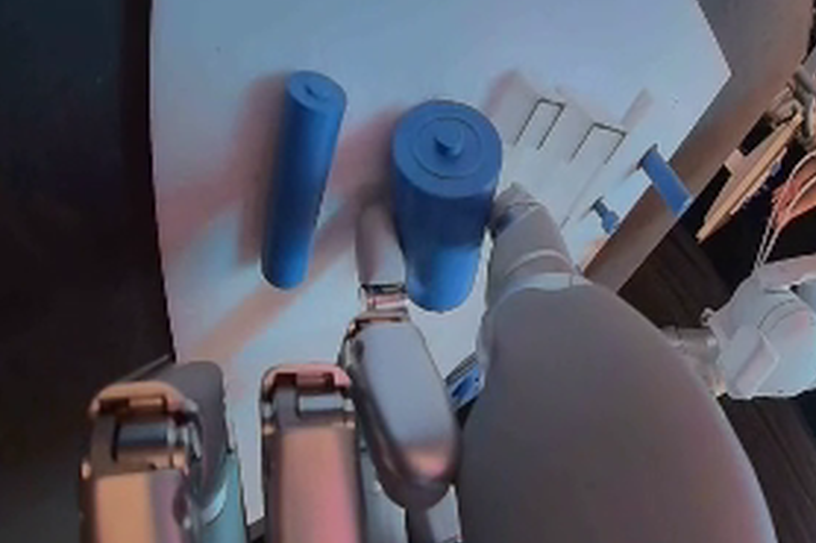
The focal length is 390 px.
Q1. Measure longest side of the thin blue rod. (in cm) Roughly is fine.
A1. 5

Q2. Hey, how wide's the blue peg in cm? Roughly is fine.
A2. 3

Q3. Compute the depth of the thin blue rod in camera coordinates. (in cm) Roughly is fine.
A3. 9

Q4. how far away is the blue peg from the thin blue rod
(in cm) Roughly is fine.
A4. 4

